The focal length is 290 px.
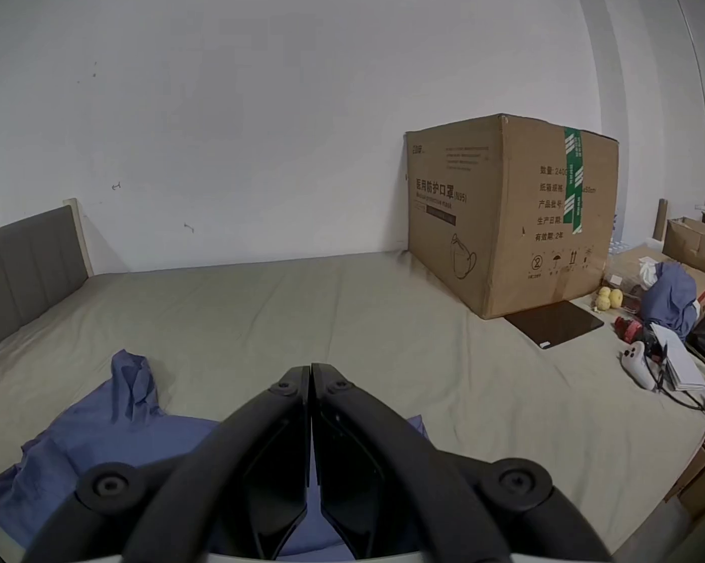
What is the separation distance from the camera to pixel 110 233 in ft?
3.160

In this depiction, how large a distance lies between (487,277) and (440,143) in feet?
1.444

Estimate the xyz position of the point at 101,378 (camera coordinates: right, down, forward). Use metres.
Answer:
(-0.529, 0.238, 0.439)

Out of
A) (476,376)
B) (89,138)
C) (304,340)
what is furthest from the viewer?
(89,138)

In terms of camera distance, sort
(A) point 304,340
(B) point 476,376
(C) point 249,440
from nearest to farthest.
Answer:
(C) point 249,440 → (B) point 476,376 → (A) point 304,340

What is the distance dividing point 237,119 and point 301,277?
657 millimetres

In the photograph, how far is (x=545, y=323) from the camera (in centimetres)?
65.0

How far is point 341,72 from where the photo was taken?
0.903m

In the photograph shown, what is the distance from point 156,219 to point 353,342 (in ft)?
3.215

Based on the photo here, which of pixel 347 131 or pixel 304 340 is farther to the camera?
pixel 347 131

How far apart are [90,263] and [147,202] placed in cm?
48.0

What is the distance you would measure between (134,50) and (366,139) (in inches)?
43.17

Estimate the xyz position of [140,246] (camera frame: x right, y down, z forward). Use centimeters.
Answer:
(-93.3, -12.9, 102.0)

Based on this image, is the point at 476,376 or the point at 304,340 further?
the point at 304,340

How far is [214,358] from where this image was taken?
22.17 inches

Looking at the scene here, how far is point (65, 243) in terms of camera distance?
2.579 feet

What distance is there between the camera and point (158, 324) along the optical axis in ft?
2.190

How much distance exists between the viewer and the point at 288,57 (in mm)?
840

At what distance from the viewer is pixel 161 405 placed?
1.381 ft

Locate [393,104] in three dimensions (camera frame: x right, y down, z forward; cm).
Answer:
(18.6, -69.8, 99.2)

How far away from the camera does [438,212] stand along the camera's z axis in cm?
90.4

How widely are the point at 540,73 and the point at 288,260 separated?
1.584m
